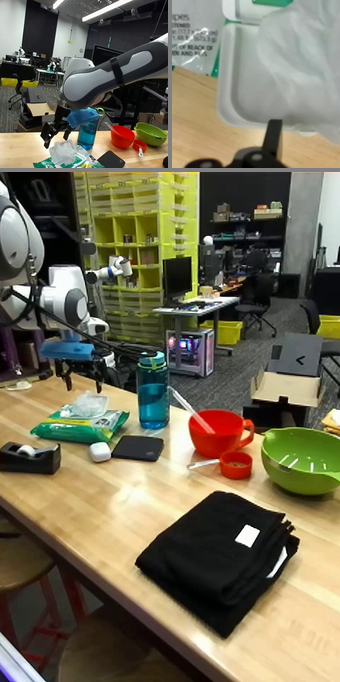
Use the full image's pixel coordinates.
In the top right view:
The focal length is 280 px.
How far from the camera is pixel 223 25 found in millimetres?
177

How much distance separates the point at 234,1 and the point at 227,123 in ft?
0.226

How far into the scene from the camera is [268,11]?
169 mm

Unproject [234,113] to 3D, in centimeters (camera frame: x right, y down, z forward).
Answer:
(-1.2, 1.7, 16.6)

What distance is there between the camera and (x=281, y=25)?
15.3 centimetres

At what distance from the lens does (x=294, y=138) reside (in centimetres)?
26.5

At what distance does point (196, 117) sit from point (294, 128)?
127mm

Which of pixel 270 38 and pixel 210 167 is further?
pixel 270 38

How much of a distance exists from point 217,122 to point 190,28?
112 mm

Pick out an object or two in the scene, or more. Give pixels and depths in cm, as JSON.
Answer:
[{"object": "crumpled white wipe", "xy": [327, 51], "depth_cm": 15.1}]

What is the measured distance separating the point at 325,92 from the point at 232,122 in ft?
0.184

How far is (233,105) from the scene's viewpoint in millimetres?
166

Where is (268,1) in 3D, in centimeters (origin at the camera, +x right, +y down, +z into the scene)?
(0.7, -4.7, 16.6)

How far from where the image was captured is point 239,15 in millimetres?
172

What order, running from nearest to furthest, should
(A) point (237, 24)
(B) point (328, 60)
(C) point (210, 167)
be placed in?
(C) point (210, 167) < (B) point (328, 60) < (A) point (237, 24)

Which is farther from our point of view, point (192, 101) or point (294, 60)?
point (192, 101)

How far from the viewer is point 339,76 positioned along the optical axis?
152mm

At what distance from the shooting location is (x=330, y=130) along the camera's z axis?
6.31 inches
